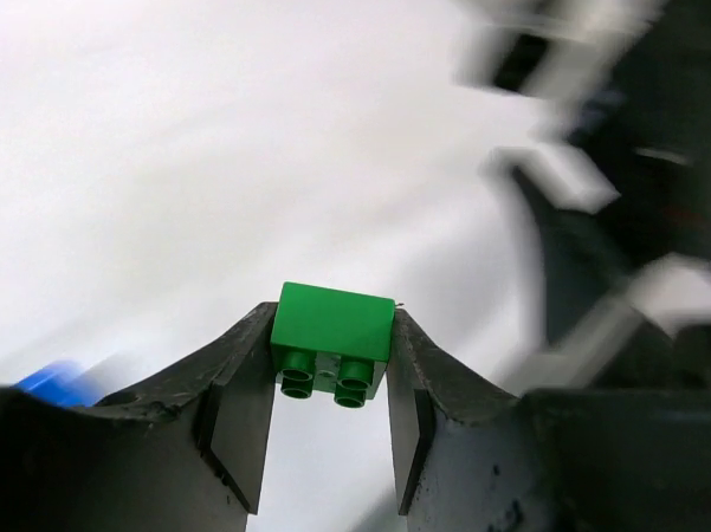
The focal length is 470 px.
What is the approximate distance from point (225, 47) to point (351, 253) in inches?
11.75

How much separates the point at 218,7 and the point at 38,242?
36.5 centimetres

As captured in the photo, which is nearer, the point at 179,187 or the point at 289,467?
the point at 289,467

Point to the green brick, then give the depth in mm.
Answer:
(333, 329), 125 mm

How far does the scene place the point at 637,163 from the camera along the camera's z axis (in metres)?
0.22

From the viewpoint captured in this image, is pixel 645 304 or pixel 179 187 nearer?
pixel 179 187

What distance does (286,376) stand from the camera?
12.9cm

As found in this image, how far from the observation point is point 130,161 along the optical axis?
1.546 ft

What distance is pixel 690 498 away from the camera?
0.03 m

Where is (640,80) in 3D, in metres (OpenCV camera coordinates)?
(0.111, -0.072, 0.180)

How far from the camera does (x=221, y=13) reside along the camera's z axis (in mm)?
577

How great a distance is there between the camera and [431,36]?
2.252 feet

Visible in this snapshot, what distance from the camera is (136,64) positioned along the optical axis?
513 mm

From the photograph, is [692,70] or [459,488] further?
[692,70]

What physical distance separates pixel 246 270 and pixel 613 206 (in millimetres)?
338

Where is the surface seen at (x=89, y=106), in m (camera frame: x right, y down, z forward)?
(-0.279, -0.167, 0.478)

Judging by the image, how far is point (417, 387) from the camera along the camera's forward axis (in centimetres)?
8.2

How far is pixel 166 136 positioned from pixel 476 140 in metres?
0.40
